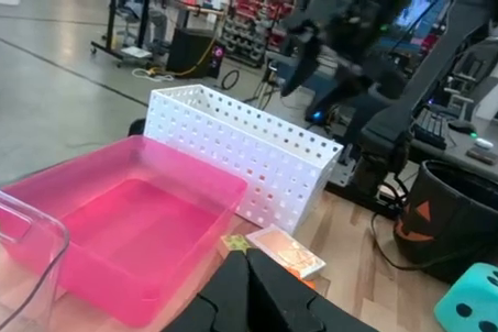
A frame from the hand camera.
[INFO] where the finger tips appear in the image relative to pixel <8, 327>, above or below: above
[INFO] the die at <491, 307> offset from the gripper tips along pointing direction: 23.7 centimeters
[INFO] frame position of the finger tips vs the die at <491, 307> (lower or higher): higher
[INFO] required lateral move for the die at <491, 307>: right
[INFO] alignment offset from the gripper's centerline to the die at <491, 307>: right 30.3 centimeters and down 19.2 centimeters
